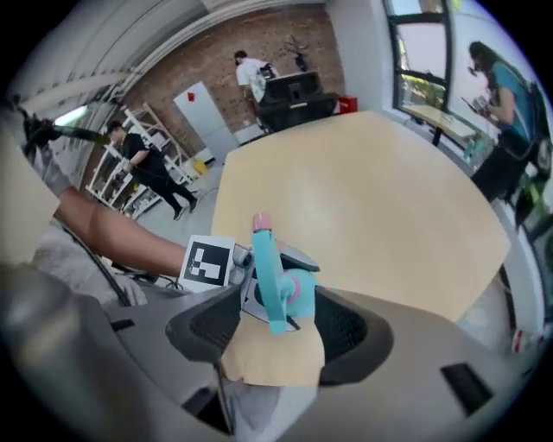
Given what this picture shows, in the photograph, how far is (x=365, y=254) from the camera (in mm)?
257

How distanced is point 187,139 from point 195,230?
2.203m

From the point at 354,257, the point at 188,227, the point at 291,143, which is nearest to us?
the point at 354,257

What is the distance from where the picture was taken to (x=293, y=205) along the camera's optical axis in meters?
0.378

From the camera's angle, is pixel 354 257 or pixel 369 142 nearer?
pixel 354 257

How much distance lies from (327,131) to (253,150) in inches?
15.53

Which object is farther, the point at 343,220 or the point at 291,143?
the point at 291,143

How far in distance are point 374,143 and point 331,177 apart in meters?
0.292

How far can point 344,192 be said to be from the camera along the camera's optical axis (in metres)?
0.349

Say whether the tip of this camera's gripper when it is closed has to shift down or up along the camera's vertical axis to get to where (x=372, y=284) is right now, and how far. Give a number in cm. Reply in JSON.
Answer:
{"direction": "down", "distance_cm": 7.4}

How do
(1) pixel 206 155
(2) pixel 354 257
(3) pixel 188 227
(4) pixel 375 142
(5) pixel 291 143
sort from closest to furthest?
(2) pixel 354 257, (4) pixel 375 142, (5) pixel 291 143, (3) pixel 188 227, (1) pixel 206 155

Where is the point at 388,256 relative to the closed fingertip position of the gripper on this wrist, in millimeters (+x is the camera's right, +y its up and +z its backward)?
(261, -21, -129)

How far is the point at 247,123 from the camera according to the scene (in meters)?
2.336

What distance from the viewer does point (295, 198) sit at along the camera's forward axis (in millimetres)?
388

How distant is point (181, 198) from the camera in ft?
7.943

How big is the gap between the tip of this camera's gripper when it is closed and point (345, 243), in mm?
244

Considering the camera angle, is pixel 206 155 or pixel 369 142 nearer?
pixel 369 142

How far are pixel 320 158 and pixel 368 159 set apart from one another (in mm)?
179

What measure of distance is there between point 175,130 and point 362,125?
3380mm

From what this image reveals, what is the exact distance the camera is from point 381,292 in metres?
0.207

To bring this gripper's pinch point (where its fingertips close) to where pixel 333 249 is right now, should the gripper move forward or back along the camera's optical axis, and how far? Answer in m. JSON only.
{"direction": "forward", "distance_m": 0.178}

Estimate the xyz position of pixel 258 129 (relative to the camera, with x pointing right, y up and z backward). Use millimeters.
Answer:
(-364, 2069, -2502)

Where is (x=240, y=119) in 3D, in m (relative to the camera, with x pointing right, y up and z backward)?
(-0.722, 2.174, -2.249)

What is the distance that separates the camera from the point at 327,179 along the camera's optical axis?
0.392 metres

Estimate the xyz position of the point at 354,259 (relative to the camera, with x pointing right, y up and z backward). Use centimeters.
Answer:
(17.6, -7.9, -25.9)

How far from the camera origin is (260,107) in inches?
24.23

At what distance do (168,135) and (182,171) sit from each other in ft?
2.964
